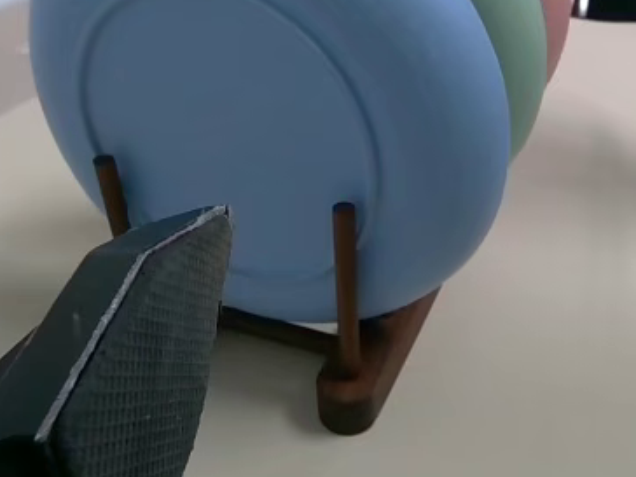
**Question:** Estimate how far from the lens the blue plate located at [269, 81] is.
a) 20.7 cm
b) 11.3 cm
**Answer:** a) 20.7 cm

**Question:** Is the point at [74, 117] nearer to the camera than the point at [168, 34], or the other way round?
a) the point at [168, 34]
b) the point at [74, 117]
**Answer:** a) the point at [168, 34]

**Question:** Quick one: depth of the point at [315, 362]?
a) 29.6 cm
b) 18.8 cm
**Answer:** a) 29.6 cm

